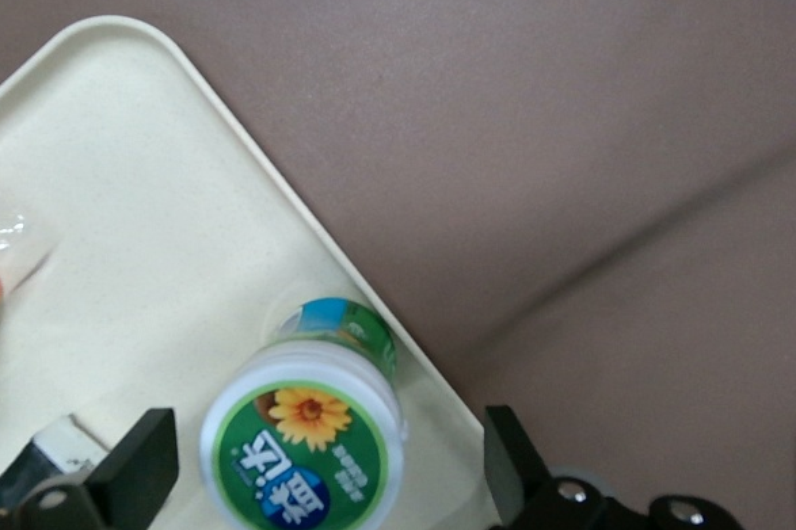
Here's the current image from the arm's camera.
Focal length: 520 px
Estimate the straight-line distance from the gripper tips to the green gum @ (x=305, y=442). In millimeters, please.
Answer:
21 mm
